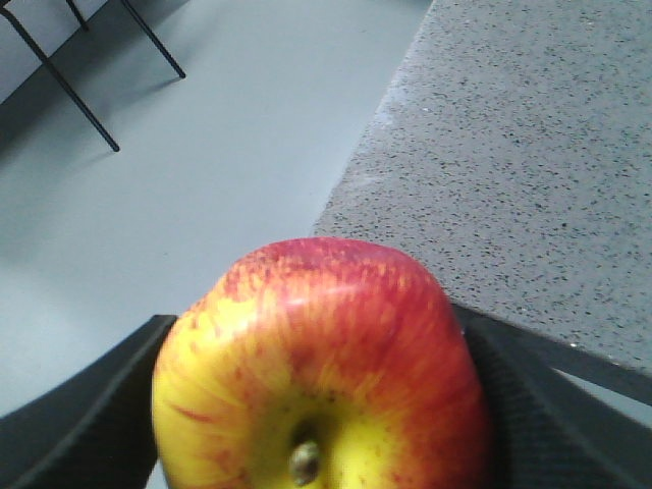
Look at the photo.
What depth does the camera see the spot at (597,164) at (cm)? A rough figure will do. Roughly 34 centimeters from the viewpoint.
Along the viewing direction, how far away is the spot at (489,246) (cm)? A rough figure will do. 31 centimeters or so.
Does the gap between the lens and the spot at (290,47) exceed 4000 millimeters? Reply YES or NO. NO
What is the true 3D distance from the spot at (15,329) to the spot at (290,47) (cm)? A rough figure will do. ~120 centimeters
